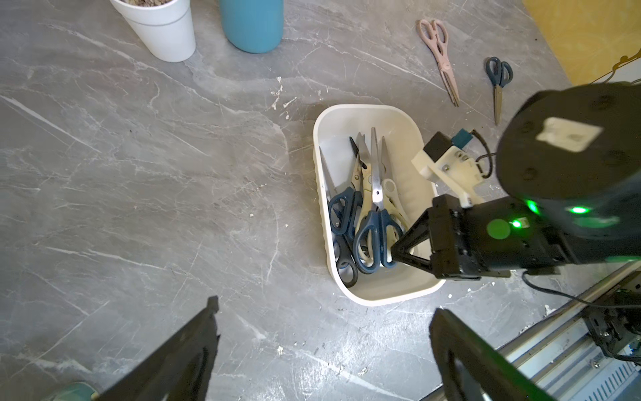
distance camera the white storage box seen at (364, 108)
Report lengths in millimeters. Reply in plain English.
Seen from the camera, the white storage box seen at (364, 108) lies at a depth of 318 mm.
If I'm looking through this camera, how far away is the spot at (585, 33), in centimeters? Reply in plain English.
Along the camera's viewing axis, the spot at (585, 33) is 57.8 cm out.
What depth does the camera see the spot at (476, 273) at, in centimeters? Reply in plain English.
The camera is separated from the spot at (476, 273) by 18.2 cm.
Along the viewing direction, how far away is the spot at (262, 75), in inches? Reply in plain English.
The distance from the camera to the spot at (262, 75) is 14.6 in.
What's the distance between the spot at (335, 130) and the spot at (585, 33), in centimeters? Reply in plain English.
The real-world distance between the spot at (335, 130) and the spot at (585, 33) is approximately 75.9 cm.
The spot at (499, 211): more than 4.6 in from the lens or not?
Yes
